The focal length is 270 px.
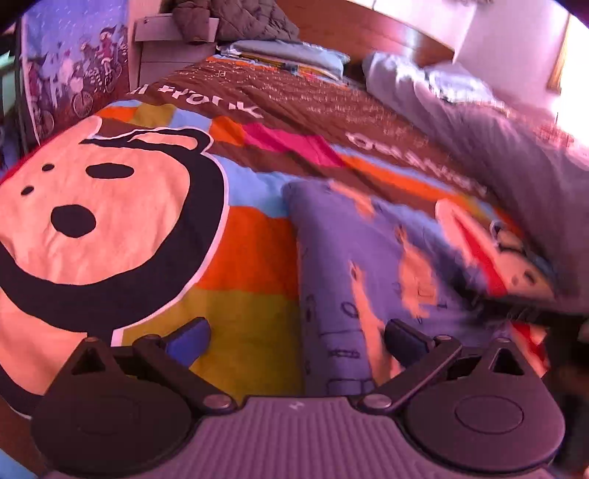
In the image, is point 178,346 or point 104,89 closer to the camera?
point 178,346

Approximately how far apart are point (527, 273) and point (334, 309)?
0.428 metres

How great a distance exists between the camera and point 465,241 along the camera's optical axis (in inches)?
13.01

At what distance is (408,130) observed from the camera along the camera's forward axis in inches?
28.96

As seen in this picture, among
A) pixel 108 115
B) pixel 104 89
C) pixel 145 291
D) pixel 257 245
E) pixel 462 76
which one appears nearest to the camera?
pixel 145 291

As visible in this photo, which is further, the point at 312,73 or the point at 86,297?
the point at 312,73

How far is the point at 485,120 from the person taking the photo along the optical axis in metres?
0.562

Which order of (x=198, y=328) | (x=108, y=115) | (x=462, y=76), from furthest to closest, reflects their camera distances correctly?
(x=462, y=76), (x=108, y=115), (x=198, y=328)

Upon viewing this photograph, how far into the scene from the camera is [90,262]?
13.8 centimetres

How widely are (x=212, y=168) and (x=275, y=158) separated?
0.320 ft

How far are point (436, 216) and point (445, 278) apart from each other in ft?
0.617

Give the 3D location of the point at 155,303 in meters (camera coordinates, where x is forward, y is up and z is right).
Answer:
(0.142, -0.028, -0.082)

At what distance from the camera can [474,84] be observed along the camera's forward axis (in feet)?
3.304

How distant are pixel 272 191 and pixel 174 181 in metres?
0.098

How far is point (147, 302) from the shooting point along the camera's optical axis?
139 mm

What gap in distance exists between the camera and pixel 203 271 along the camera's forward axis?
6.71 inches

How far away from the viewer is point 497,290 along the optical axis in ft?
0.894

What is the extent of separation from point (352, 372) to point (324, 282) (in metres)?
0.050

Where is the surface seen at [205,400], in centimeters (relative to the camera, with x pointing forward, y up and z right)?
(5.9, -3.6, -2.3)

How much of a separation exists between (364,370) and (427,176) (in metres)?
0.468

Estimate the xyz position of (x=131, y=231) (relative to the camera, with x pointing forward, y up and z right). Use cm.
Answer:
(16.8, 1.7, -11.8)

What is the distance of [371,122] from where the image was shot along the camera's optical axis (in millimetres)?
652

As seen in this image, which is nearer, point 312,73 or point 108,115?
point 108,115
